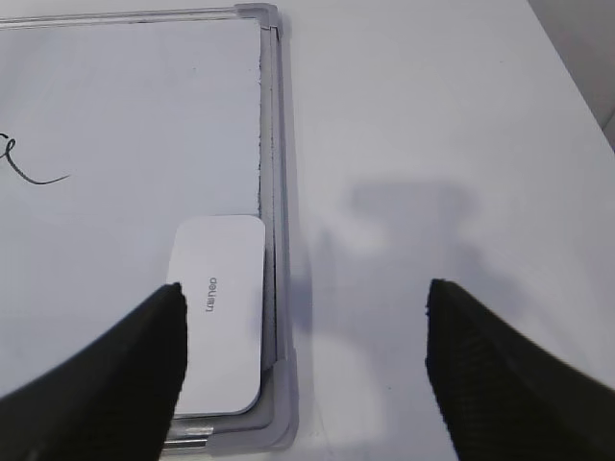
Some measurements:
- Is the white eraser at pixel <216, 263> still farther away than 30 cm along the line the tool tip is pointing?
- No
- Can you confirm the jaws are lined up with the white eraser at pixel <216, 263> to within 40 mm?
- No
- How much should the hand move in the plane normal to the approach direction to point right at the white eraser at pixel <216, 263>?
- Left: 5.4 cm, down: 8.0 cm
